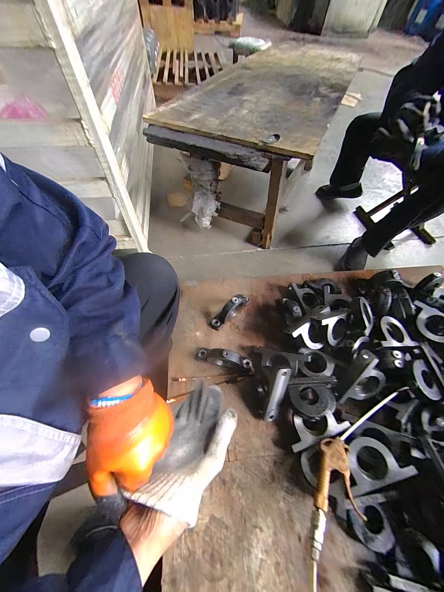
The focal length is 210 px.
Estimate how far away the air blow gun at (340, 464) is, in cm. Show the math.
Edges: (406, 386), (316, 562)
True size ≈ 43.5 cm
Size in the image = sqrt((406 - 316)^2 + (562 - 386)^2) = 198 px
Depth = focal length * true size / size in the image = 210 * 43.5 / 198 = 46.1 cm
